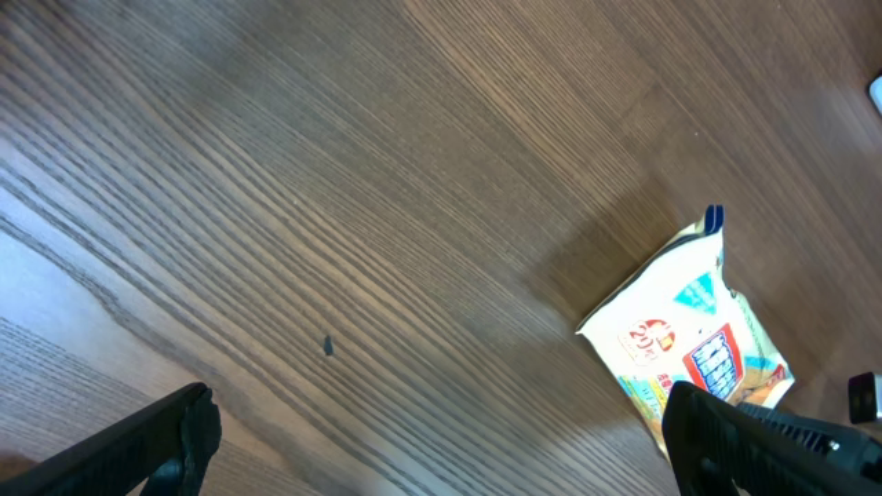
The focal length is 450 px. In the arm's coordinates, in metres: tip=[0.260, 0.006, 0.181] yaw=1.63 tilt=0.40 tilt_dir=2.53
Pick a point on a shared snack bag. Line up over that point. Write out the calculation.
Shared snack bag: pixel (671, 331)
Where the gripper would land: (360, 258)
Error right in the picture ≈ 0.229 m
Error up in the picture ≈ -0.060 m
Picture right, in the arm's axes = (cos(yaw), sin(yaw)) = (cos(1.63), sin(1.63)) = (-0.059, 0.998)
Picture up, in the arm's axes = (-sin(yaw), cos(yaw)) = (-0.998, -0.059)
Move = error right × picture right + error up × picture up = 0.229 × (-0.059, 0.998) + (-0.060) × (-0.998, -0.059) = (0.046, 0.232) m
Goal = tip + move = (0.260, 0.006) + (0.046, 0.232) = (0.306, 0.238) m
Length of the move = √(0.046² + 0.232²) = 0.237 m
Lined up already (within 0.02 m)? 0.237 ≥ 0.02, so no
